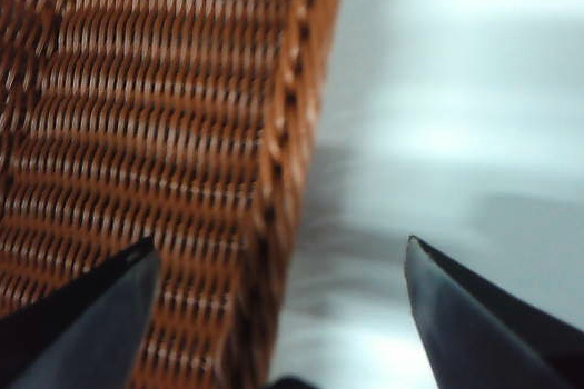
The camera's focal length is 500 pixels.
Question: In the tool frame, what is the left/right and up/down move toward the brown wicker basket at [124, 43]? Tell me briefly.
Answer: Move 7.3cm to the left and 3.6cm up.

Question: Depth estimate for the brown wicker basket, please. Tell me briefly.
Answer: About 23.0cm.

